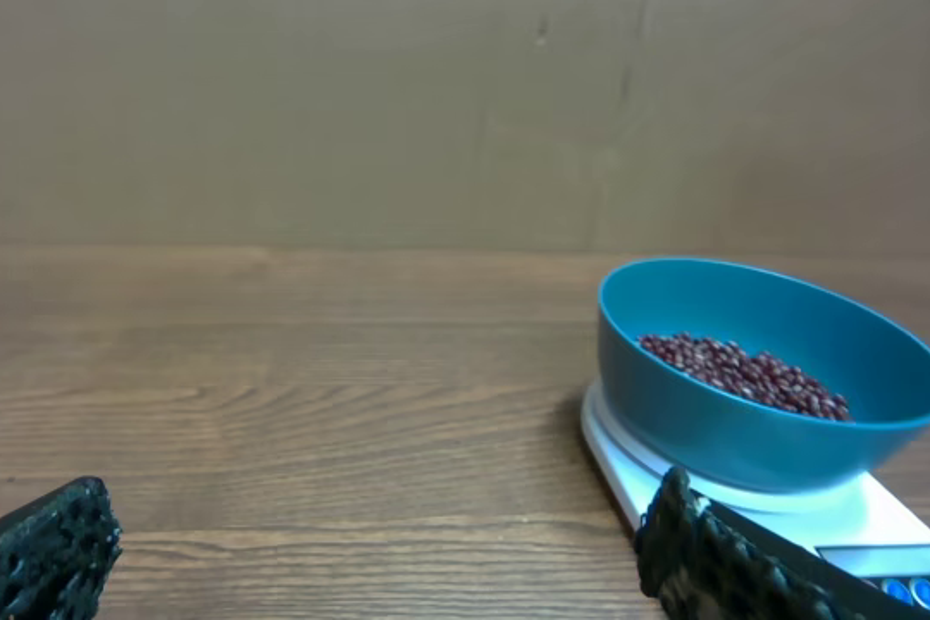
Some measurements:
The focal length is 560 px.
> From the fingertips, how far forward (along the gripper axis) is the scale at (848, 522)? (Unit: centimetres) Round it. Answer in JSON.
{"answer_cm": 14}
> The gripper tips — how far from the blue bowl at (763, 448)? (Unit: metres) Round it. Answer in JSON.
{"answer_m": 0.24}
